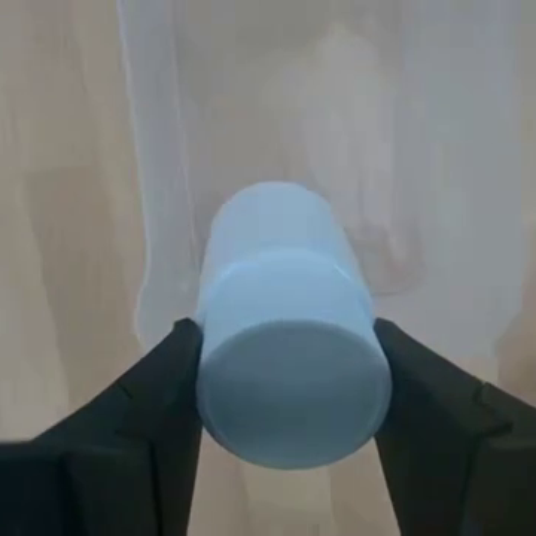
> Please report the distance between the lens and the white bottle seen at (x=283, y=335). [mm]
About 86 mm
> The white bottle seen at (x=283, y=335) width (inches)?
About 1.3 in
